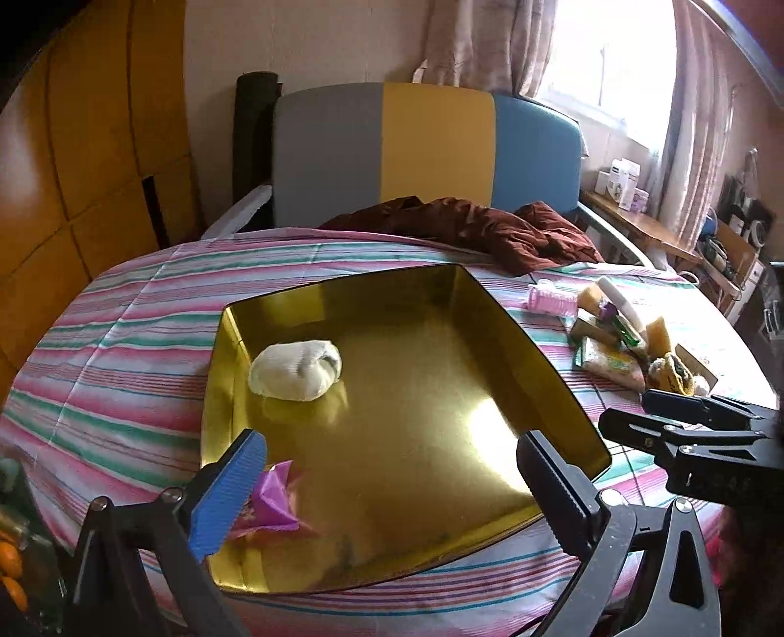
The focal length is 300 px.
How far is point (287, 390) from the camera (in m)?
0.24
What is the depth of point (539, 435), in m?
0.10
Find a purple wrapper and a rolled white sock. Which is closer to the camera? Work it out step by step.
Purple wrapper: pixel (275, 505), depth ≈ 16.4 cm
Rolled white sock: pixel (294, 370), depth ≈ 24.2 cm
Depths: 16.4 < 24.2
Closer: purple wrapper
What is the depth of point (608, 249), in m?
1.32
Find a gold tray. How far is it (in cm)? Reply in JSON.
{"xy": [523, 376], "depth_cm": 27.0}
